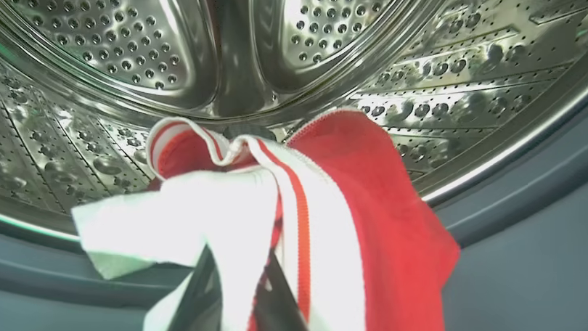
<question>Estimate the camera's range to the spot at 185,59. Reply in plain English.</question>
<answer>Around 40.2 centimetres.</answer>
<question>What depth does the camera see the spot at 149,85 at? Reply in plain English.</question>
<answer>Estimated at 39.6 centimetres.</answer>
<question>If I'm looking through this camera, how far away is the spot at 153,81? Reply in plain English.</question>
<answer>39.7 centimetres or so.</answer>
